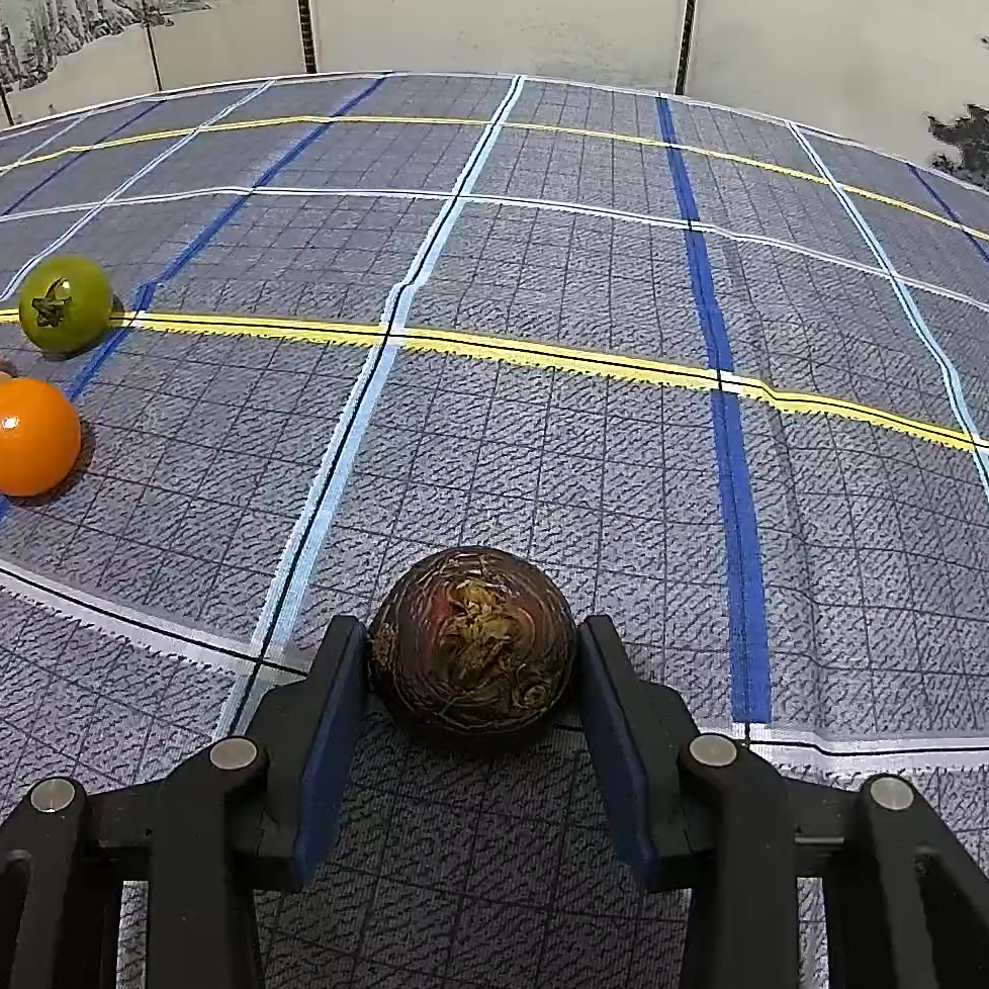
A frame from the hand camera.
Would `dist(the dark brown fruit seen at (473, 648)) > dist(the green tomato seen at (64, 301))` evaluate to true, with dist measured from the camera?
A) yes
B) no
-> B)
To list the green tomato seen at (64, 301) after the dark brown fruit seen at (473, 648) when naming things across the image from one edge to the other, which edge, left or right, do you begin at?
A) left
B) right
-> B)
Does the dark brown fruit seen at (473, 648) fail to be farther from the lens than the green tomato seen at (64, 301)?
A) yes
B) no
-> A)
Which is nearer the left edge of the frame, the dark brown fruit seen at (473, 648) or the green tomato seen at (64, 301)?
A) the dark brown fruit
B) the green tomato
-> B)
